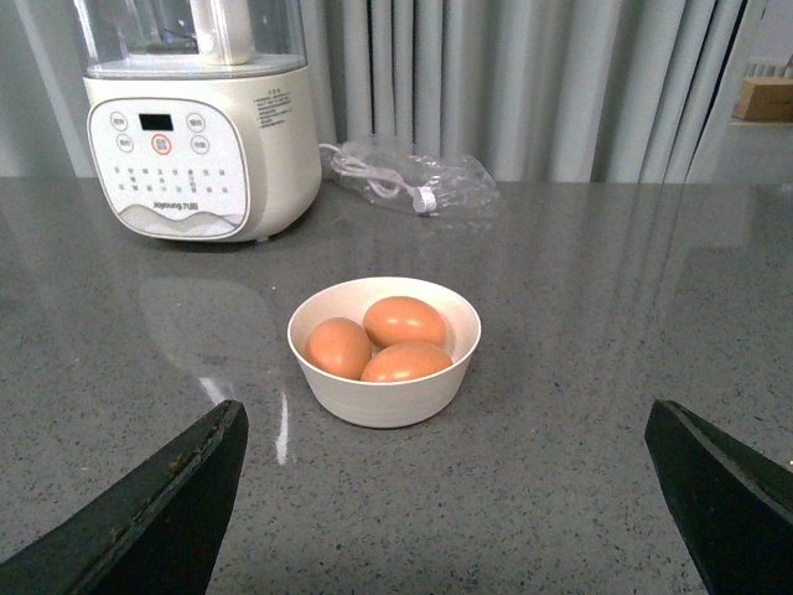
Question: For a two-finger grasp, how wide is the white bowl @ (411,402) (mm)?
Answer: 109 millimeters

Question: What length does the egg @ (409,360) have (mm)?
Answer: 48 millimeters

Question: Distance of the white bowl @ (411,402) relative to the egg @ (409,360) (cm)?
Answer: 2.3 centimeters

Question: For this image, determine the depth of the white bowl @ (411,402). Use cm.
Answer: 27.5 centimeters

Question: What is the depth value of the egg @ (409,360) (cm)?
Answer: 27.9 centimeters

